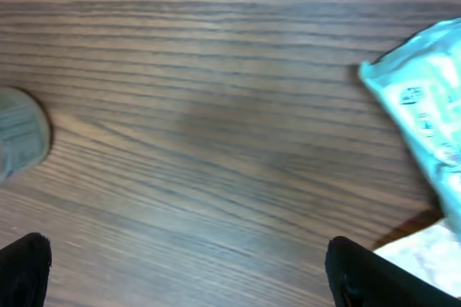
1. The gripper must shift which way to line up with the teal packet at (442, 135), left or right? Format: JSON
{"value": "right"}
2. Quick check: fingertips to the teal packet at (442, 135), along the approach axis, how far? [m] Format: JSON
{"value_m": 0.07}
